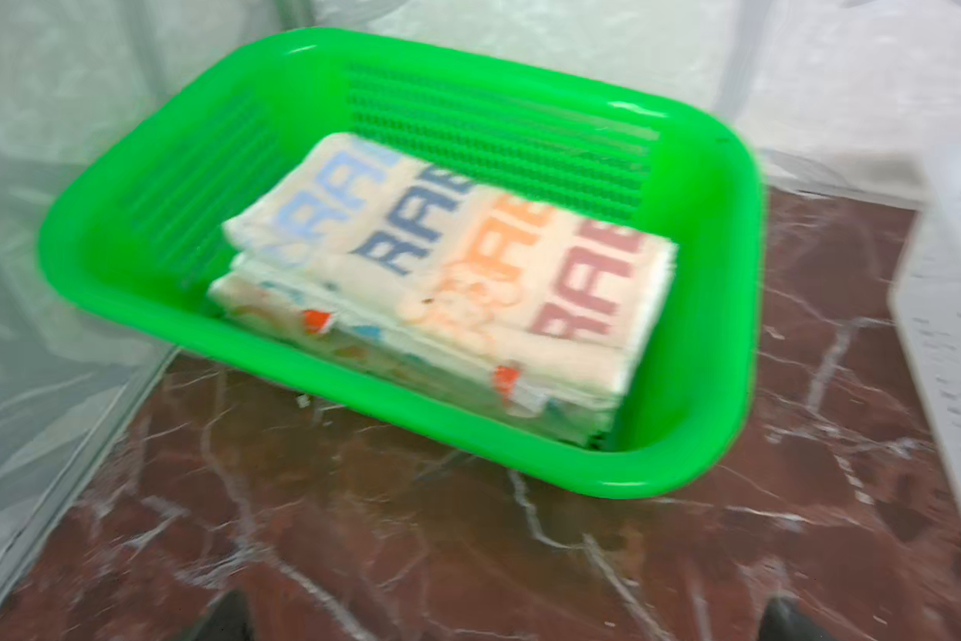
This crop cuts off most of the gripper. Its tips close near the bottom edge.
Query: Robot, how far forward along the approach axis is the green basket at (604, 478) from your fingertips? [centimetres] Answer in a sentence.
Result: The along-axis distance from the fingertips to the green basket at (604, 478) works out to 9.9 centimetres.
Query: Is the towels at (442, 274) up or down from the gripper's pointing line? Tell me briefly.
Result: Move the gripper down.
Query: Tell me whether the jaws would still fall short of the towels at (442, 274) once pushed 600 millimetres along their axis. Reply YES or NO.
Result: NO
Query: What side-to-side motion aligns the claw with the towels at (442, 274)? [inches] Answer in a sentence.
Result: With respect to the gripper tips, the lateral displacement of the towels at (442, 274) is 1.3 inches to the left.
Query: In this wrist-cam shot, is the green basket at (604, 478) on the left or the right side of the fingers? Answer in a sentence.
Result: With the gripper as reference, the green basket at (604, 478) sits to the right.
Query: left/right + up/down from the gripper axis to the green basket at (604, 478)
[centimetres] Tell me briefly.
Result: Shift 4.4 centimetres to the right and 5.3 centimetres down.
